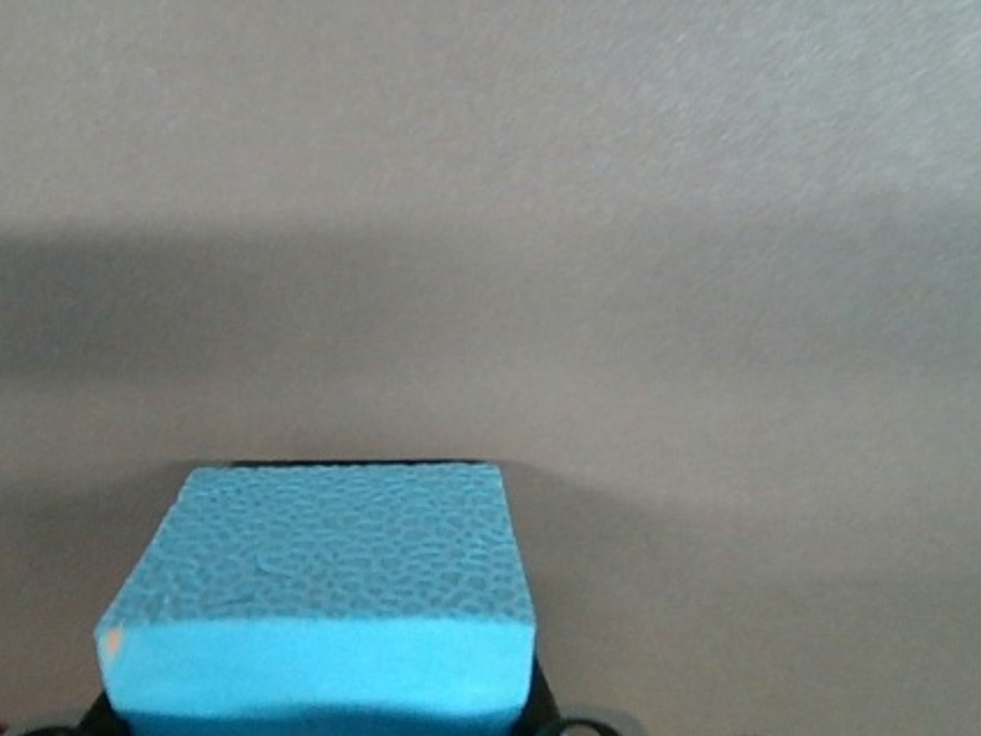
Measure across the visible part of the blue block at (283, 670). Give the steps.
True size ~ 5.8 cm
Edges: (102, 670), (530, 670)
Size in pixels = 530 - 102 = 428 px
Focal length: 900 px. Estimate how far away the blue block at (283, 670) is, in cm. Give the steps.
Depth = focal length * true size / size in pixels = 900 * 5.8 / 428 = 12.2 cm
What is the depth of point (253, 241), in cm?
17.5
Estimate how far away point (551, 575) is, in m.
0.18
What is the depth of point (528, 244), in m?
0.17
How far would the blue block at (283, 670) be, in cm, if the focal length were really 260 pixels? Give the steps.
Depth = focal length * true size / size in pixels = 260 * 5.8 / 428 = 3.5 cm
